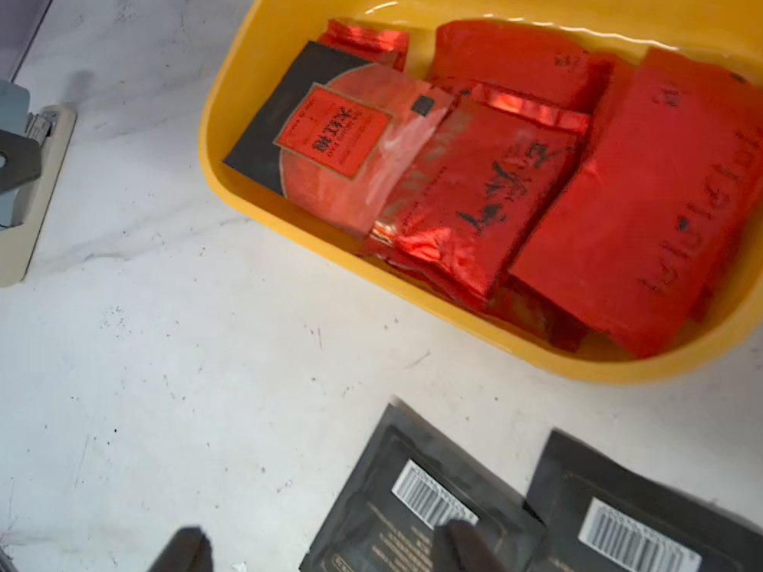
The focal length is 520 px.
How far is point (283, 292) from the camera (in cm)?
29.8
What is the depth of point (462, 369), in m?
0.241
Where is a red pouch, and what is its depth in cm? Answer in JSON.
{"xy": [621, 253], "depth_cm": 18.0}
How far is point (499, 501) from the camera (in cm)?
21.5
